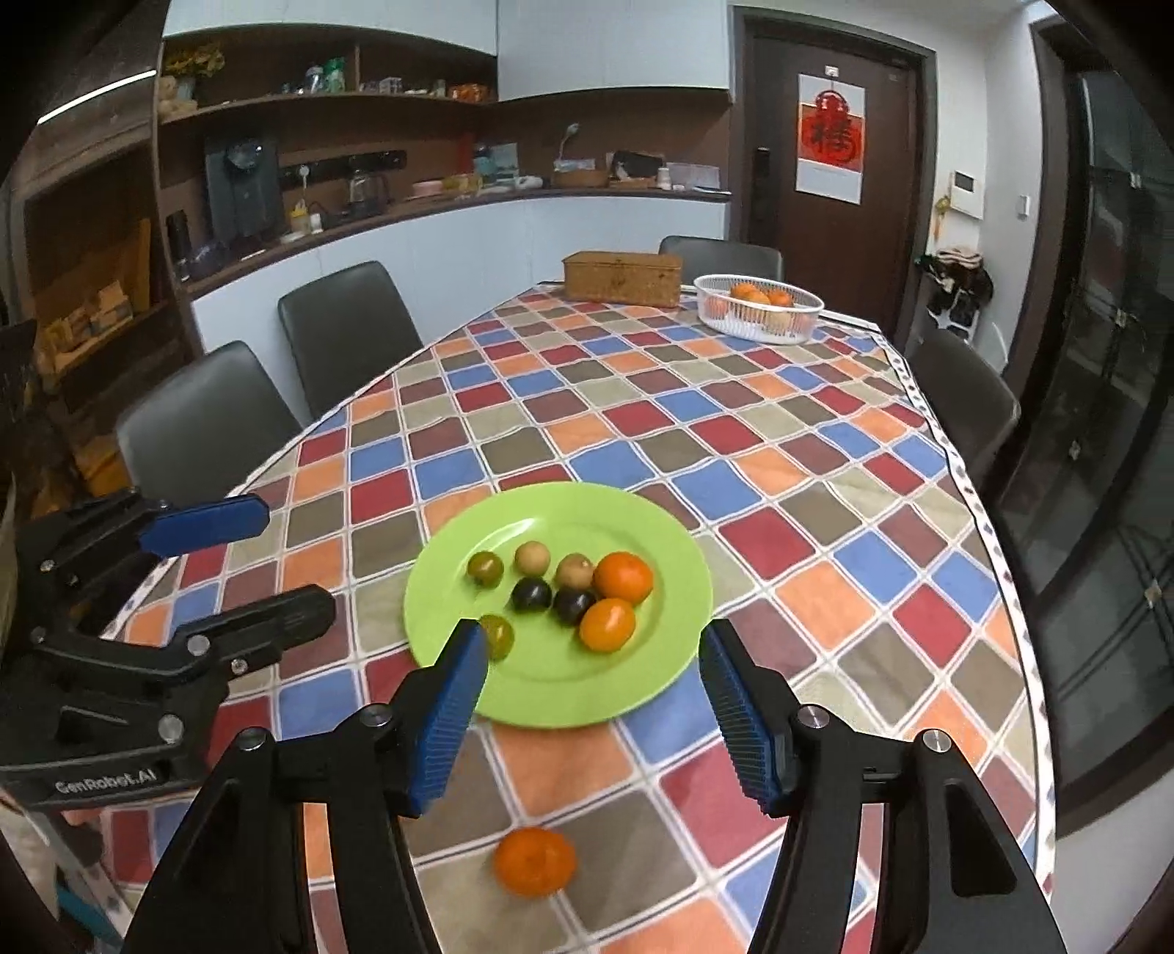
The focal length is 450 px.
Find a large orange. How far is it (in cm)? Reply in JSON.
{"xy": [621, 574], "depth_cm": 29.9}
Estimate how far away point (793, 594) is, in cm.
32.4
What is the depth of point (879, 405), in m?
0.565
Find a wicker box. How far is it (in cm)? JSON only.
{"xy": [596, 276], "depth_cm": 88.9}
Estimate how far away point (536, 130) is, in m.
1.669
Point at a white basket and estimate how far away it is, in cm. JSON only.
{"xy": [731, 316], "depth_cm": 75.8}
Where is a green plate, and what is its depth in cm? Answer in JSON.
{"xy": [552, 684], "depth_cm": 26.3}
